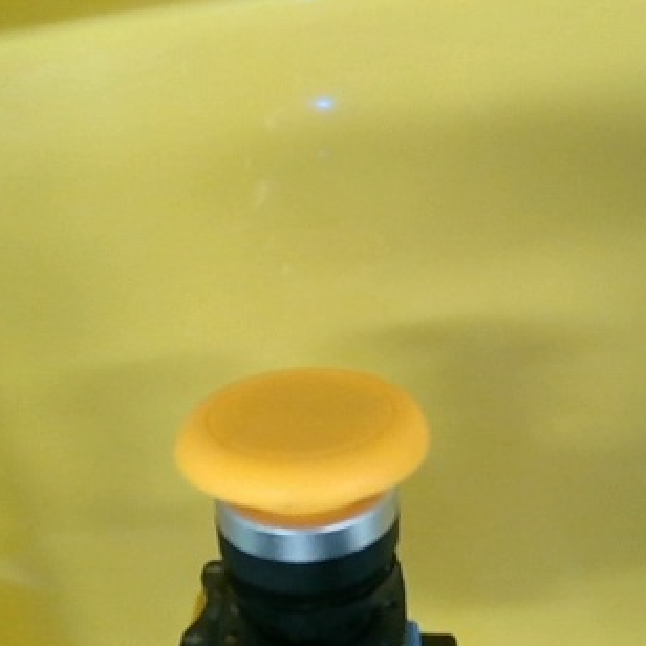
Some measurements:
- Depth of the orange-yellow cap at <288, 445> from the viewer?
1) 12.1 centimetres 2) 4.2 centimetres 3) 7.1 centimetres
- 1
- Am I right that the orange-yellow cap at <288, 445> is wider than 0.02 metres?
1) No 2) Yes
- 2
